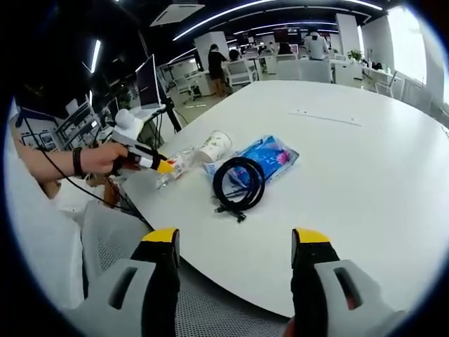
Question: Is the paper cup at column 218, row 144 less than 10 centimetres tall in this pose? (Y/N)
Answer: Y

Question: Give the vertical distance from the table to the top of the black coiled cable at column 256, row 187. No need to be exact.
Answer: 6 centimetres

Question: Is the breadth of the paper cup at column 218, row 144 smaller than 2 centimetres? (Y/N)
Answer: N

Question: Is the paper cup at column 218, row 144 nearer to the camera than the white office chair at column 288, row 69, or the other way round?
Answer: the paper cup

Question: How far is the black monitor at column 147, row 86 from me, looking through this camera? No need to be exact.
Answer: 56 centimetres

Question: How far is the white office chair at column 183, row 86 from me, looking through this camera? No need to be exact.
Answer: 427 centimetres

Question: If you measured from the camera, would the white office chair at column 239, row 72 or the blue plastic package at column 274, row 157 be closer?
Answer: the blue plastic package

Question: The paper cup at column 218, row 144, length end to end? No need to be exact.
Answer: 9 centimetres

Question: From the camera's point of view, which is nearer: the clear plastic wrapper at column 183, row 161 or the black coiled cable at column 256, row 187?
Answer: the black coiled cable

